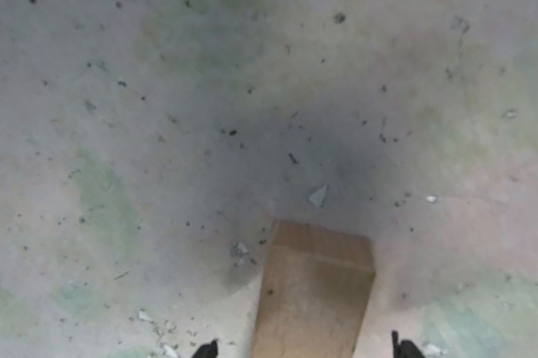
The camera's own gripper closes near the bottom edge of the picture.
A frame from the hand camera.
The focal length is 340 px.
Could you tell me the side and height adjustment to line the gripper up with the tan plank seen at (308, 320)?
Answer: About 2 mm to the right and 12 mm up.
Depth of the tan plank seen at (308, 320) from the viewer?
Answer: It's about 90 mm away.
